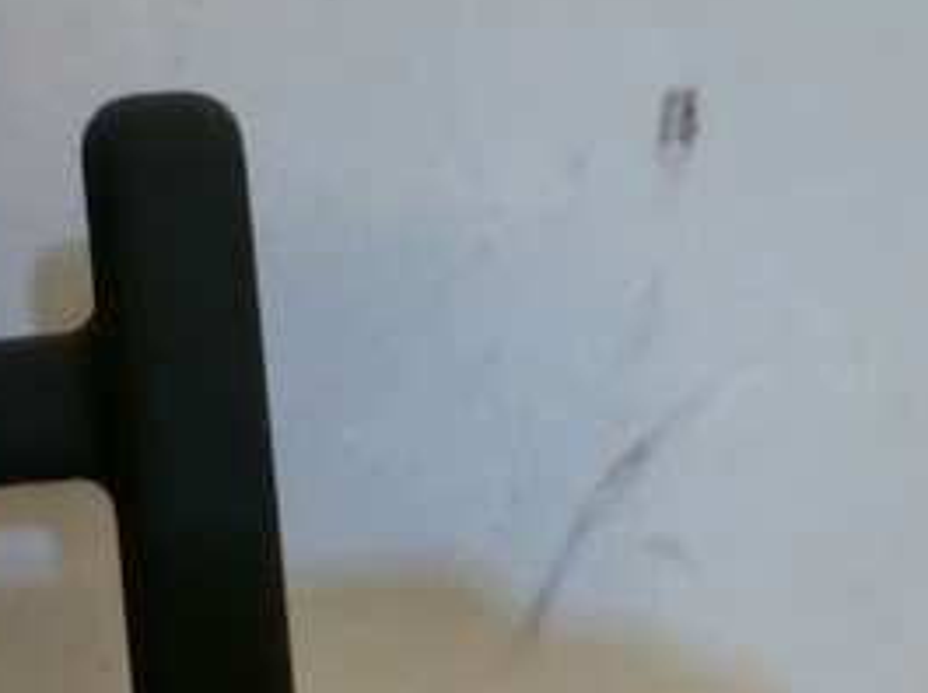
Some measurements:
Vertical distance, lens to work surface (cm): 26.0
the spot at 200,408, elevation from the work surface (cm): 6.9
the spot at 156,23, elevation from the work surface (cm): 0.0
